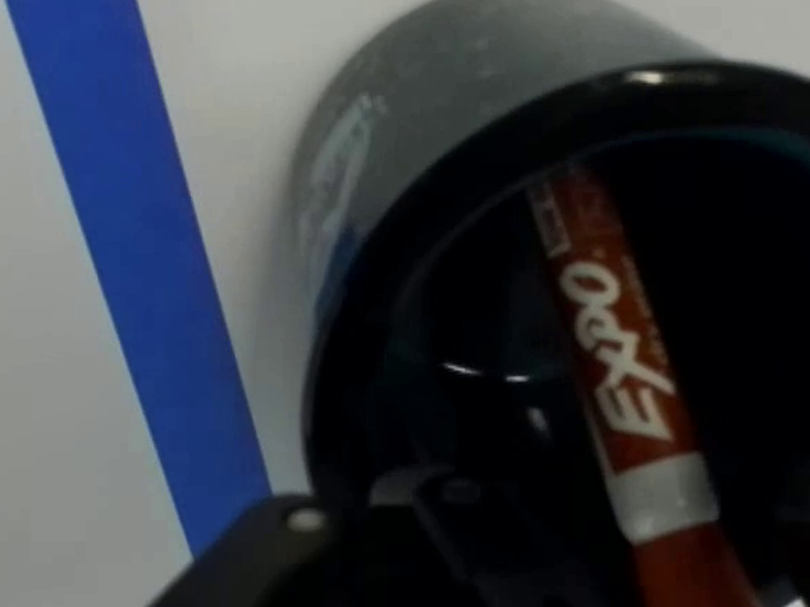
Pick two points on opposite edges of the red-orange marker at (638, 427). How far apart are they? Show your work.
Real size ~ 1.6 cm
Edges: (596, 443), (688, 409)
Apparent size = sqrt((688 - 596)**2 + (443 - 409)**2) = 98 px
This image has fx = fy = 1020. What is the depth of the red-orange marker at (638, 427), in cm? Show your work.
Depth = focal length * real size / apparent size = 1020 * 1.6 / 98 = 16.7 cm
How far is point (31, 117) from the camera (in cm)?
20.5
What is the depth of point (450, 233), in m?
0.133
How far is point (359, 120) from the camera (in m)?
0.178
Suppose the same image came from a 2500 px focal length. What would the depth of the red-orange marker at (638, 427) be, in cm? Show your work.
Depth = focal length * real size / apparent size = 2500 * 1.6 / 98 = 40.8 cm
